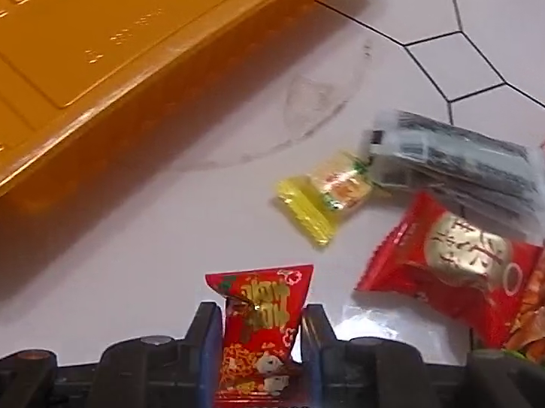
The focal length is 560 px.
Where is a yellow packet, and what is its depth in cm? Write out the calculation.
Location: (331, 193)
Edges: (292, 221), (363, 171)
Apparent span = √((363 - 292)² + (221 - 171)²) = 87 px
Real span ≈ 3.8 cm
Depth = focal length × real span / apparent span = 560 × 3.8 / 87 = 24.5 cm
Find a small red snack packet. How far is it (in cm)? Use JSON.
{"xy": [260, 298], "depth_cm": 15.8}
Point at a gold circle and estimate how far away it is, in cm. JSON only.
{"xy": [444, 261], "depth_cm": 20.2}
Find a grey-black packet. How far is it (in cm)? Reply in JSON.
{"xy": [459, 163], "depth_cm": 22.8}
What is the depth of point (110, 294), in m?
0.217
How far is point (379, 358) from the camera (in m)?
0.097
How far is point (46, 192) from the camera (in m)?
0.223
